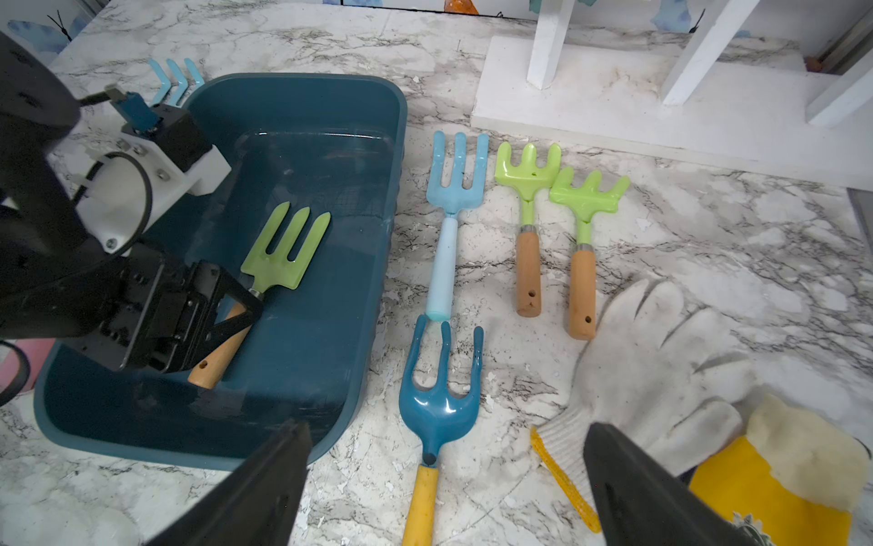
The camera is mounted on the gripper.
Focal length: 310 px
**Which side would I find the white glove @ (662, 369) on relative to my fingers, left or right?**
right

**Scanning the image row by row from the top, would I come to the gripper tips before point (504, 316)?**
No.

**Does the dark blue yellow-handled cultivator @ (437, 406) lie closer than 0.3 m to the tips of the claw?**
Yes.

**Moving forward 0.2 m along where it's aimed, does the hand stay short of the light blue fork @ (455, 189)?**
Yes.

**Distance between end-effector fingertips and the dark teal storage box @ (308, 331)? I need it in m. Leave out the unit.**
0.240

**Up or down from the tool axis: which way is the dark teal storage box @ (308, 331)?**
down

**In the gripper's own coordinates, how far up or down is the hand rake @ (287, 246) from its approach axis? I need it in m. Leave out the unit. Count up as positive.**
-0.038

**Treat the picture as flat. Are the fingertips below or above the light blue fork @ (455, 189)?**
Below.

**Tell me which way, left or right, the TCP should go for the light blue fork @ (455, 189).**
right

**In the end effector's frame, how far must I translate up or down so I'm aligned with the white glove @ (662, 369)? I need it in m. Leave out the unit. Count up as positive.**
-0.103

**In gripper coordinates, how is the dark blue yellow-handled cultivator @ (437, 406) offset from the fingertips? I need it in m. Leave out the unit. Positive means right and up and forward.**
-0.002, -0.128, 0.126

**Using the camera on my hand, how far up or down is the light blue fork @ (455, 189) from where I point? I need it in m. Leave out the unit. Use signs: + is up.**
0.009

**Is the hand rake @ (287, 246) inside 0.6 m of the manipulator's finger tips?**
Yes.

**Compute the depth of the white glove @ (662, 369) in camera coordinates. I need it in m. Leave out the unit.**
0.266

